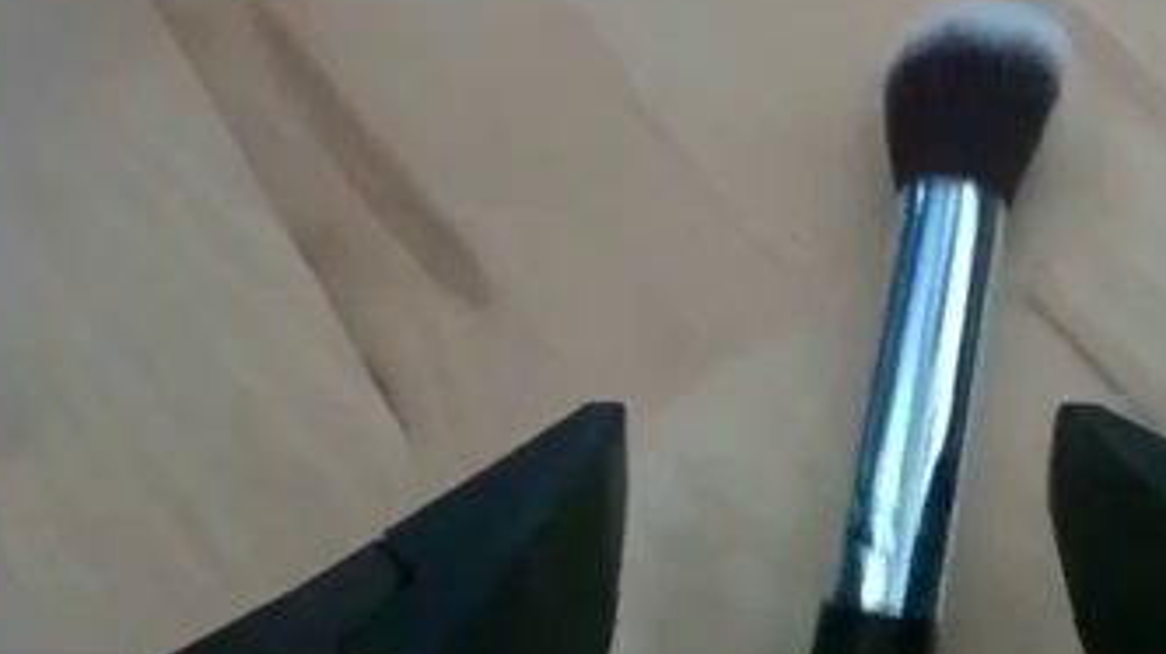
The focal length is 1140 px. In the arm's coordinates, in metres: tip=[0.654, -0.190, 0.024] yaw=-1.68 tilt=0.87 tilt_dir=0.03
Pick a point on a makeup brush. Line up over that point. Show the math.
Makeup brush: at (940, 278)
Going straight down, the gripper lands at: (859, 488)
Offset right in the picture ≈ 0.011 m
Offset up in the picture ≈ 0.023 m
Picture right, in the arm's axes = (cos(yaw), sin(yaw)) = (cos(-1.68), sin(-1.68)) = (-0.109, -0.994)
Picture up, in the arm's axes = (-sin(yaw), cos(yaw)) = (0.994, -0.109)
Move = offset right * picture right + offset up * picture up = 0.011 * (-0.109, -0.994) + 0.023 * (0.994, -0.109) = (0.022, -0.013) m
Goal = tip + move = (0.654, -0.190) + (0.022, -0.013) = (0.676, -0.203) m
Length of the move = sqrt(0.022^2 + (-0.013)^2) = 0.026 m
Already lined up (within 0.02 m)? 0.026 >= 0.02, so no
